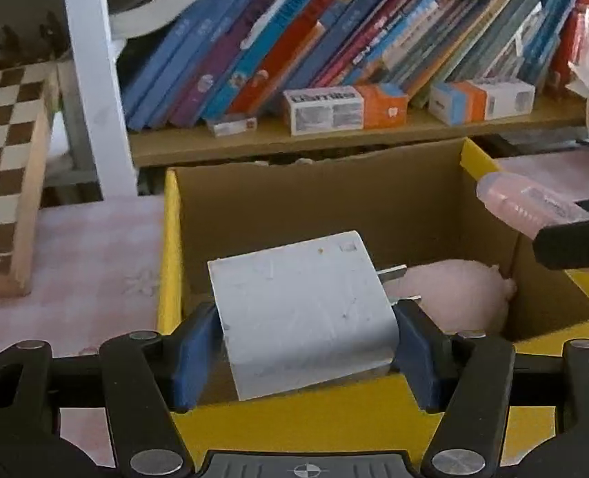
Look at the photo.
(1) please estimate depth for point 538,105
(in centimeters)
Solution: Close to 67.0 centimetres.
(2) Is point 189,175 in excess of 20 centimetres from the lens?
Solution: yes
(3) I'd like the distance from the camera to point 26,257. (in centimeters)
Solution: It's 43.1 centimetres away.
